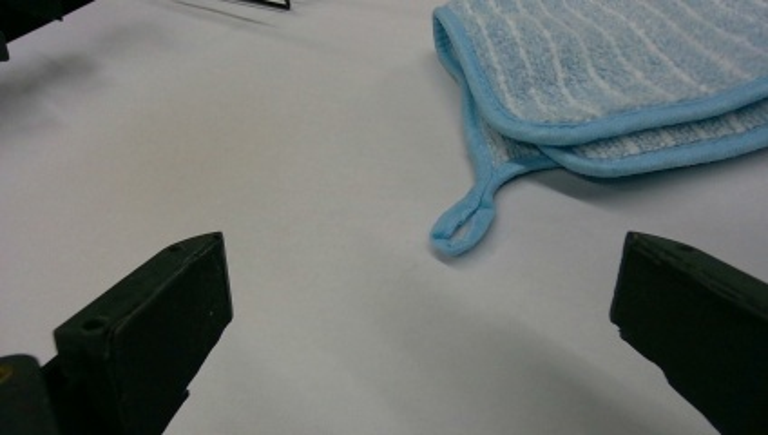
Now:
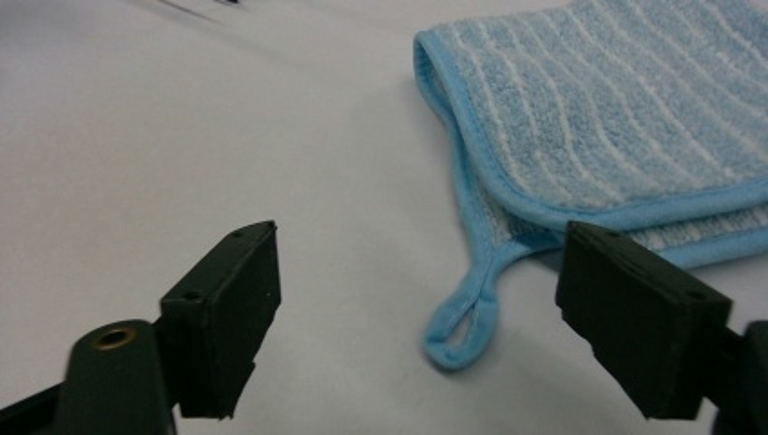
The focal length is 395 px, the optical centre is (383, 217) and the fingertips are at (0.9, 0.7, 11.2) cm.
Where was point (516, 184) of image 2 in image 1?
[510, 112]
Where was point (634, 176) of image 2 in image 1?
[615, 98]
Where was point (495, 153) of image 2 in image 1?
[494, 91]
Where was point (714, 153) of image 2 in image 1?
[693, 75]
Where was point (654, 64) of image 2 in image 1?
[646, 11]
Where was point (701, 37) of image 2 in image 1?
out of view
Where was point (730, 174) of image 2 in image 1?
[705, 89]
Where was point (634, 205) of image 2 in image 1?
[611, 118]
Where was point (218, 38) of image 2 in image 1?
[273, 38]
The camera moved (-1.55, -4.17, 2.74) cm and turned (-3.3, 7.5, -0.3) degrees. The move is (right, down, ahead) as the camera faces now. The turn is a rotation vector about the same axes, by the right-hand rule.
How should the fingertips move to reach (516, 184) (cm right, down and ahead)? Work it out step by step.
Match in image 1: (510, 112)
Lens distortion: small
Corrected for the turn = (510, 112) rotated by (3.3, -7.5, 0.3) degrees = (457, 92)
Shift in y = 92 − 184 = -92 px
Pixels from centre = 92 − 217 = -125 px
Depth = (focal length × move down − pixels from centre × move ahead) ÷ shift = (395 × (-4.17) − (-125) × 2.74) ÷ (-92) = (-1647.15 − (-342.5)) ÷ (-92) = -1304.65 ÷ (-92) = 14.2 cm
Right of the camera = (x − centre x) × depth ÷ focal length = (516 − 383) × 14.2 ÷ 395 = 4.8 cm
Down from the camera = (y − centre y) × depth ÷ focal length = (184 − 217) × 14.2 ÷ 395 = -1.2 cm
From the fingertips = (right, down, depth) − fingertips = (4.8, -1.2, 14.2) − (0.9, 0.7, 11.2) = (3.9, -1.9, 3.0) cm
Between the fingers? no
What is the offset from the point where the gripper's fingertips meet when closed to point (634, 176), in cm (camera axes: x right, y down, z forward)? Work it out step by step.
Match in image 1: (615, 98)
Lens distortion: small
Corrected for the turn = (615, 98) rotated by (3.3, -7.5, 0.3) degrees = (554, 82)
Shift in y = 82 − 176 = -94 px
Pixels from centre = 82 − 217 = -135 px
Depth = (focal length × move down − pixels from centre × move ahead) ÷ shift = (395 × (-4.17) − (-135) × 2.74) ÷ (-94) = (-1647.15 − (-369.9)) ÷ (-94) = -1277.25 ÷ (-94) = 13.6 cm
Right of the camera ≈ 8.8 cm
Down from the camera ≈ -1.4 cm
From the fingertips = (right, down, depth) − fingertips = (8.8, -1.4, 13.6) − (0.9, 0.7, 11.2) = (7.9, -2.1, 2.4) cm
Between the fingers? no
